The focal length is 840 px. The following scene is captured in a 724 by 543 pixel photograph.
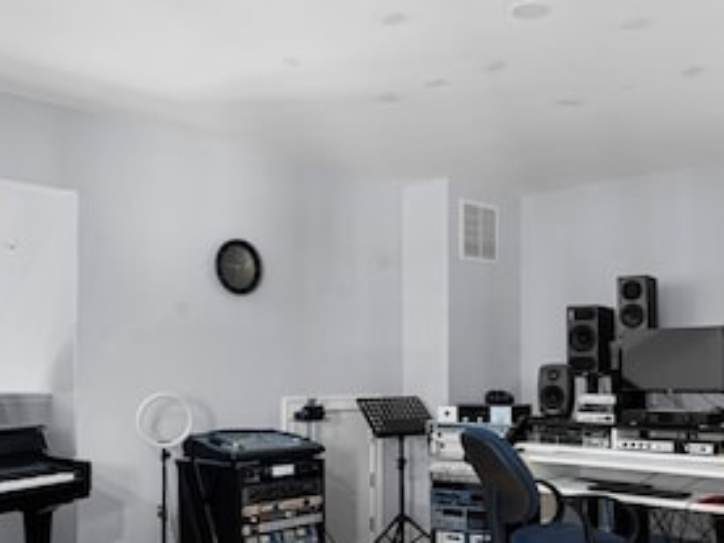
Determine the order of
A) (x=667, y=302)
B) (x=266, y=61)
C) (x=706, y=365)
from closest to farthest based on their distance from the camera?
(x=266, y=61), (x=706, y=365), (x=667, y=302)

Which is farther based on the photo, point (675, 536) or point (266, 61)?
point (675, 536)

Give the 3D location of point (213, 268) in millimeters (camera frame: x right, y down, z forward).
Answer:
(-776, 3, 4597)

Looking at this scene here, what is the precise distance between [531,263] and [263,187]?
199 cm

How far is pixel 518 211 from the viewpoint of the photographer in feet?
19.2

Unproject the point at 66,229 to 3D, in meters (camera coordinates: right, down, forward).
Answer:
(-1.38, -0.18, 4.17)

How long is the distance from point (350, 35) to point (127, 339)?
192cm

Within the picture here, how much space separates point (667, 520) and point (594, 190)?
215cm

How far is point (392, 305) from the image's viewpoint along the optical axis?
547 cm

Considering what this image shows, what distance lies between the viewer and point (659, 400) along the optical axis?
483 centimetres

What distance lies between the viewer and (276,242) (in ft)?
16.1

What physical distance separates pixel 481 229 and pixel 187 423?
91.8 inches

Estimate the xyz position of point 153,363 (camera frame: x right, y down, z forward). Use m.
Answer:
(-1.04, 0.48, 4.32)

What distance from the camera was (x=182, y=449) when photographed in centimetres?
425

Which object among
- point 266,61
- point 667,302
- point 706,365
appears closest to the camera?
point 266,61

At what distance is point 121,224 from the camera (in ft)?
14.1

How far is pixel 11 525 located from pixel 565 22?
3.39 metres

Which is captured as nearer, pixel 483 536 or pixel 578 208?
pixel 483 536

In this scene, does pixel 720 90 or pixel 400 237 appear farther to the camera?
pixel 400 237

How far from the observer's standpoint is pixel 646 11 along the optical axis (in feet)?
9.67

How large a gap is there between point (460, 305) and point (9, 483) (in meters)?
2.97

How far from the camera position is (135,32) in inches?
128

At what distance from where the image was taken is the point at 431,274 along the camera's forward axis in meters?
5.41
